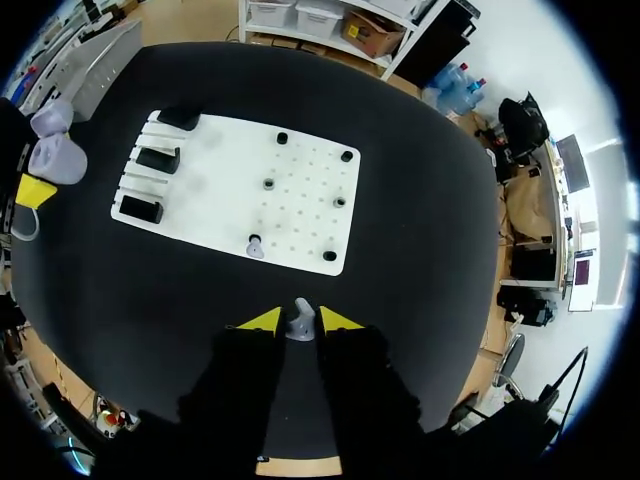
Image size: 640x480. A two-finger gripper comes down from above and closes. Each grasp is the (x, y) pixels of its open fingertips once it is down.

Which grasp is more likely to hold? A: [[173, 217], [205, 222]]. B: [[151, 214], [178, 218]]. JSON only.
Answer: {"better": "B", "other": "finger_hits_object"}

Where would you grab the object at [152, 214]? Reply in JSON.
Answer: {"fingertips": [[147, 212], [183, 217]]}

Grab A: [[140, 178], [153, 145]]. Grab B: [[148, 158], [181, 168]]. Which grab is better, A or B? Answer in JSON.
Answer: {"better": "A", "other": "too_narrow"}

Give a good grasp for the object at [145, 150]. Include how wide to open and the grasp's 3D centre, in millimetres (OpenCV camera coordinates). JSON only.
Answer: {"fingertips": [[156, 181], [169, 148]], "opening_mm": 42, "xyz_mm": [-167, -79, 194]}

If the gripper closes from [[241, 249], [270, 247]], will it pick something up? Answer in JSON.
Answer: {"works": true}

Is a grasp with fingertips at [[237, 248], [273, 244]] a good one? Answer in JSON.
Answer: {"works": true}

